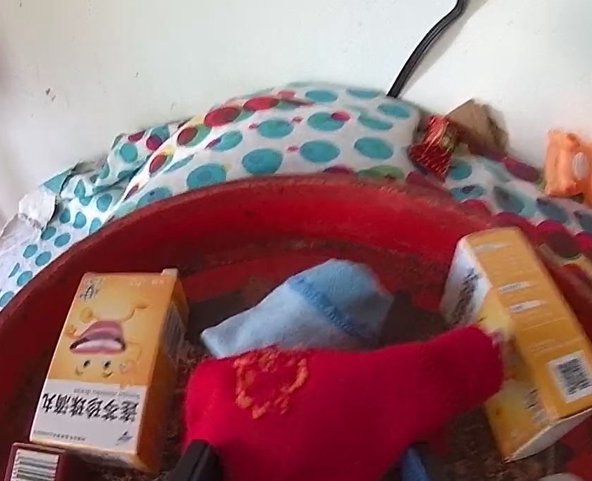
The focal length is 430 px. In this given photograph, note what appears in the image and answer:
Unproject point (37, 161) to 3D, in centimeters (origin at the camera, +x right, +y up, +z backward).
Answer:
(-42.3, 15.2, -61.5)

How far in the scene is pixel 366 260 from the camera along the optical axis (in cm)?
22.9

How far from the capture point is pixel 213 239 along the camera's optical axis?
0.23 meters

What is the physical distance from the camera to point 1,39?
0.45 meters

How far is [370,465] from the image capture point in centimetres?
10.5

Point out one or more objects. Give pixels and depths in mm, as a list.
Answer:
- folded blue sock [308,313]: 149 mm
- yellow box [531,335]: 137 mm
- red sock [316,410]: 111 mm

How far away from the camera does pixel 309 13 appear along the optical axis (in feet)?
1.01

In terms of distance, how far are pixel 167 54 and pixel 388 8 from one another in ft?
0.72

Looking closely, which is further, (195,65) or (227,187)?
(195,65)

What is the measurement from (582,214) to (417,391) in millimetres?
236

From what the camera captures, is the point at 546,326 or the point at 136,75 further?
the point at 136,75

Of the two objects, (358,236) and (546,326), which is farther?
(358,236)

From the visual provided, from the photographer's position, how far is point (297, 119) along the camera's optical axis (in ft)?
0.95

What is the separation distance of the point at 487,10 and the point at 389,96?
10.9 centimetres

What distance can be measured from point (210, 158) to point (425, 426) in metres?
0.21

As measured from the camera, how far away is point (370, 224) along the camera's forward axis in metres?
0.23

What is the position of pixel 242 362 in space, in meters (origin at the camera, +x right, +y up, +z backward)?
(-0.017, -0.037, -0.128)

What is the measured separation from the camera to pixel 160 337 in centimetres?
16.8
